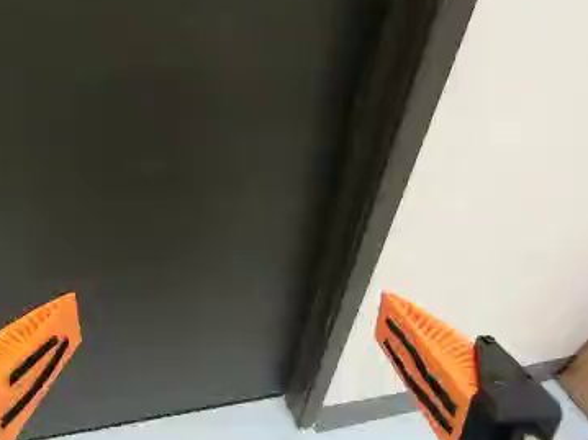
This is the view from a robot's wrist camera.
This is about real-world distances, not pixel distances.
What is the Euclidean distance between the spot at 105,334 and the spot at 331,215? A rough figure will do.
45 cm
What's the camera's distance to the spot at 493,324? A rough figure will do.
89 cm
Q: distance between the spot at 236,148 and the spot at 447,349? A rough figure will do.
40 cm
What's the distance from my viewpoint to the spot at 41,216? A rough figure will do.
46 cm
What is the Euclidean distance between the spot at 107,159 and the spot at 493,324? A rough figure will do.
82 cm
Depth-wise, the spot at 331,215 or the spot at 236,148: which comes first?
the spot at 236,148
